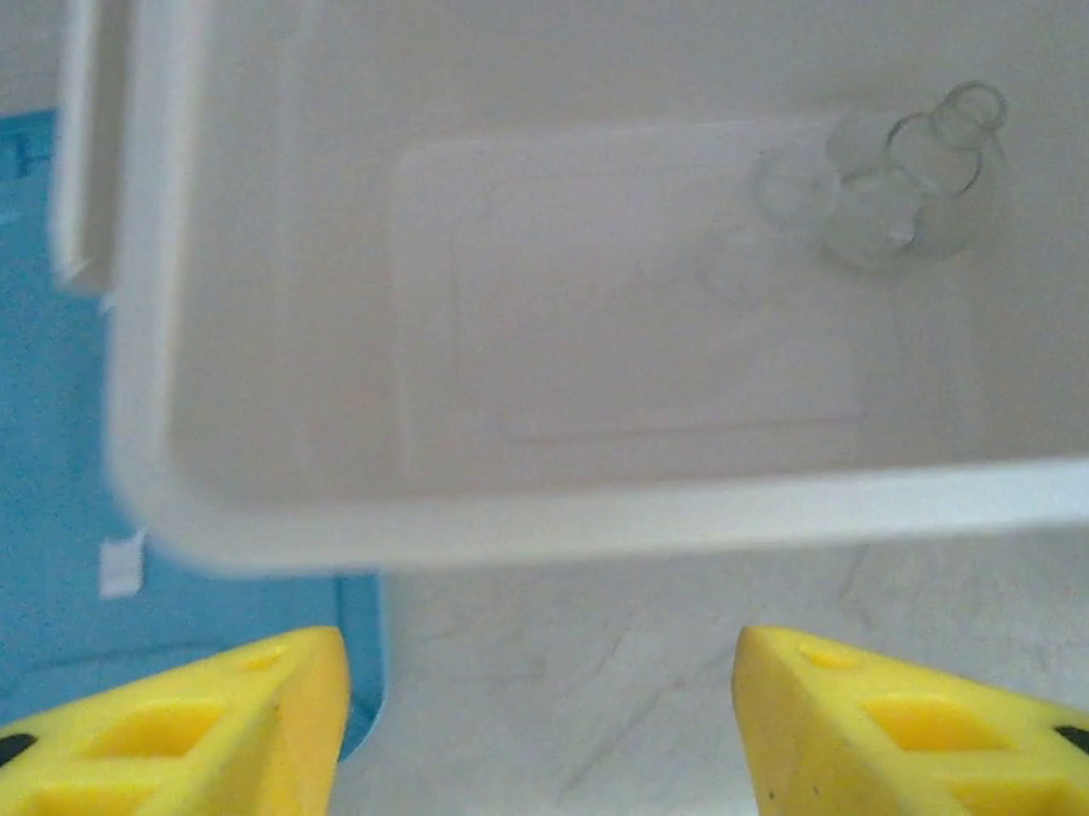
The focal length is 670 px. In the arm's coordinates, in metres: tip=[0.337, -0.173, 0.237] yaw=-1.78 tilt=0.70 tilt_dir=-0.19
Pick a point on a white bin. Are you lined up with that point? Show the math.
White bin: at (188, 442)
Where the gripper would land if it went straight down: (544, 602)
Error right in the picture ≈ -0.083 m
Error up in the picture ≈ 0.043 m
Picture right, in the arm's axes = (cos(yaw), sin(yaw)) = (cos(-1.78), sin(-1.78)) = (-0.208, -0.978)
Picture up, in the arm's axes = (-sin(yaw), cos(yaw)) = (0.978, -0.208)
Move = error right * picture right + error up * picture up = -0.083 * (-0.208, -0.978) + 0.043 * (0.978, -0.208) = (0.059, 0.072) m
New position = tip + move = (0.337, -0.173) + (0.059, 0.072) = (0.396, -0.101) m
Distance to move = sqrt(0.059^2 + 0.072^2) = 0.093 m
Lined up (within 0.02 m)? 0.093 >= 0.02, so no
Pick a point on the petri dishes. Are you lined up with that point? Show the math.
Petri dishes: at (885, 187)
Where the gripper would land if it went straight down: (544, 602)
Error right in the picture ≈ 0.155 m
Error up in the picture ≈ 0.179 m
Picture right, in the arm's axes = (cos(yaw), sin(yaw)) = (cos(-1.78), sin(-1.78)) = (-0.208, -0.978)
Picture up, in the arm's axes = (-sin(yaw), cos(yaw)) = (0.978, -0.208)
Move = error right * picture right + error up * picture up = 0.155 * (-0.208, -0.978) + 0.179 * (0.978, -0.208) = (0.143, -0.189) m
New position = tip + move = (0.337, -0.173) + (0.143, -0.189) = (0.480, -0.362) m
Distance to move = sqrt(0.143^2 + (-0.189)^2) = 0.237 m
Lined up (within 0.02 m)? 0.237 >= 0.02, so no
